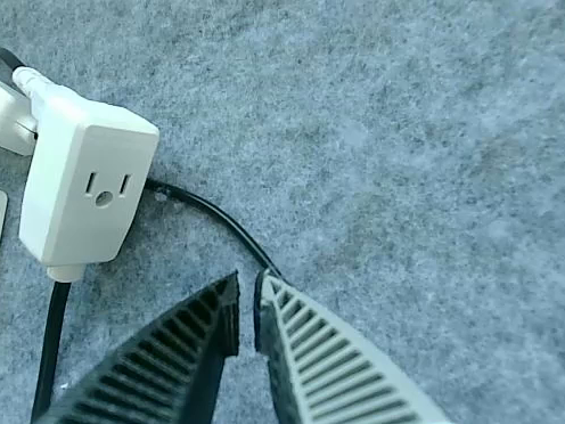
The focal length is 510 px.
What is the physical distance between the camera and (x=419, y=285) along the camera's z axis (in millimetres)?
136

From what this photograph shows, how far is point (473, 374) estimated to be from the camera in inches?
5.04

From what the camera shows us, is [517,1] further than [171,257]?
No

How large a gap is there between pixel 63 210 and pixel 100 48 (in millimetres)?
80

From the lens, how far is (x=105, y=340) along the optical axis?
0.543ft

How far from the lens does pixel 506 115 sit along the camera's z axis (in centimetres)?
13.7

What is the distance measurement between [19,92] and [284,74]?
0.108m

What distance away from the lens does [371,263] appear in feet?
0.463

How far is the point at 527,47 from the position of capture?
13.8cm

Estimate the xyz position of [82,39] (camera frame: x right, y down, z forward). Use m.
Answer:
(-0.076, -0.066, 0.196)

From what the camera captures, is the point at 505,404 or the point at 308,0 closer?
the point at 505,404

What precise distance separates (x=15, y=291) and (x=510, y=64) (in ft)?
0.577

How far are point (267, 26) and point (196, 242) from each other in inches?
2.87

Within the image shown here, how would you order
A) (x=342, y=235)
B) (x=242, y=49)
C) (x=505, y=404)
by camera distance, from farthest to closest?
(x=242, y=49) > (x=342, y=235) > (x=505, y=404)

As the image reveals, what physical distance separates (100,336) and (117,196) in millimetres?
49

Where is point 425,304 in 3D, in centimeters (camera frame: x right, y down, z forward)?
(3.7, 2.4, 13.5)

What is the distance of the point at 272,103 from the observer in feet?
0.529

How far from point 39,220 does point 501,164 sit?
4.95 inches

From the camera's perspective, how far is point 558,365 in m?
0.122

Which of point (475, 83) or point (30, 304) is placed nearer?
point (475, 83)

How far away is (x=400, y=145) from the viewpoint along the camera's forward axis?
0.145 meters

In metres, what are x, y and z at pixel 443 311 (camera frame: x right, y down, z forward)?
(0.041, 0.025, 0.133)

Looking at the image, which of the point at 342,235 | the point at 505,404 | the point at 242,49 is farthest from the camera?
the point at 242,49
